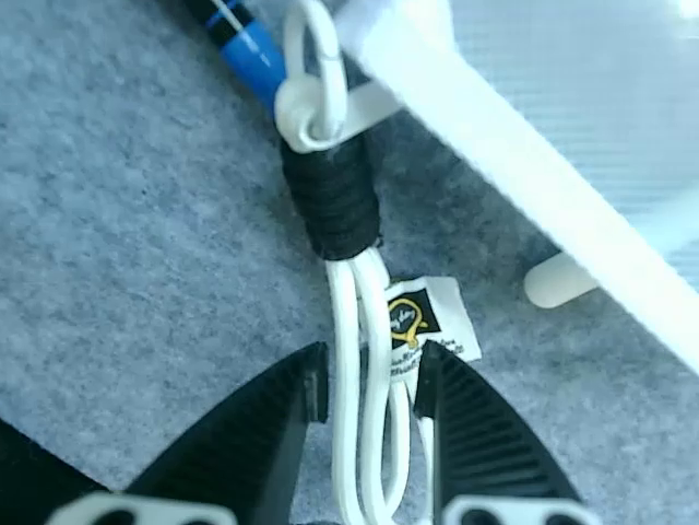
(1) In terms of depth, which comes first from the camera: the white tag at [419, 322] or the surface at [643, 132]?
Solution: The surface at [643, 132] is closer.
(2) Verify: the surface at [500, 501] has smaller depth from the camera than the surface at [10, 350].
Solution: yes
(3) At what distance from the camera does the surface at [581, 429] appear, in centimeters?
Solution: Roughly 14.8 cm from the viewpoint.
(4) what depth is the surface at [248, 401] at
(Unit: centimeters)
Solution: The camera is 10.3 cm from the surface at [248, 401].
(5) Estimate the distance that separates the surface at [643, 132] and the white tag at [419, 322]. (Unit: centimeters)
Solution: Looks like 6.8 cm.
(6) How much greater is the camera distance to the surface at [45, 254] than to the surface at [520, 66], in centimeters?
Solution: 2.4 cm.
